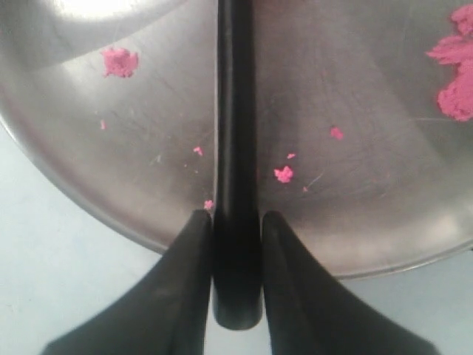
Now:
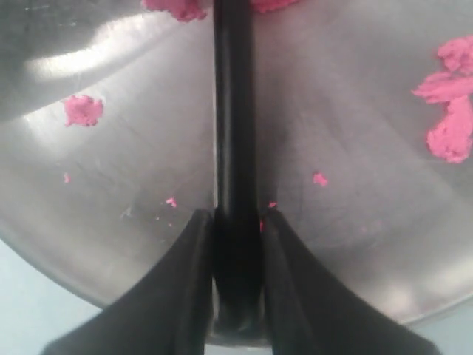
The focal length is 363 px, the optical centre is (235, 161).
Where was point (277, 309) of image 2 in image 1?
on the gripper
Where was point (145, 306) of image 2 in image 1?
on the gripper
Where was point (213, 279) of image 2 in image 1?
on the gripper
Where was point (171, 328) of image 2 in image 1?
on the gripper
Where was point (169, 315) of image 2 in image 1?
on the gripper
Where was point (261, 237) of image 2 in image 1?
on the gripper
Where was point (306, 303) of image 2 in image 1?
on the gripper
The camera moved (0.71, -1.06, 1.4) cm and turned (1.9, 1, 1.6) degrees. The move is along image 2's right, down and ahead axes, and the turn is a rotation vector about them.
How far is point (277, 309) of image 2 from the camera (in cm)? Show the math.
Match in image 1: it moves with the camera, so can't triangulate
Estimated depth ≈ 6.9 cm
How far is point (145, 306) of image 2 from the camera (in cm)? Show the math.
Match in image 1: it moves with the camera, so can't triangulate
Estimated depth ≈ 7.0 cm
